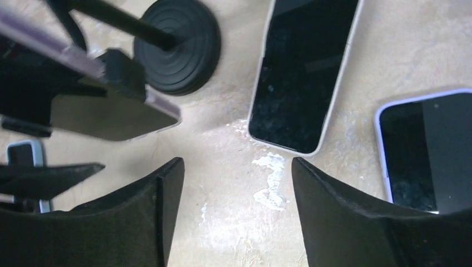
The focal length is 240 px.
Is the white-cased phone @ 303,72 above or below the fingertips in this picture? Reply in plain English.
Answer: The white-cased phone @ 303,72 appears above the fingertips in the picture.
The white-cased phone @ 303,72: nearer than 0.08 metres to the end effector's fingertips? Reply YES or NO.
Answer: NO.
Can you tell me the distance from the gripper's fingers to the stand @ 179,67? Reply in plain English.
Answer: Measured from the fingertips, the stand @ 179,67 is 6.3 inches away.
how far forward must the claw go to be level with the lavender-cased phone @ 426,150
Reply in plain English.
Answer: To be level with the lavender-cased phone @ 426,150, the gripper must still advance 1.2 inches.
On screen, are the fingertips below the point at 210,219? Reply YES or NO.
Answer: NO.
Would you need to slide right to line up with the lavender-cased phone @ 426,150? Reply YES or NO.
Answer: YES.
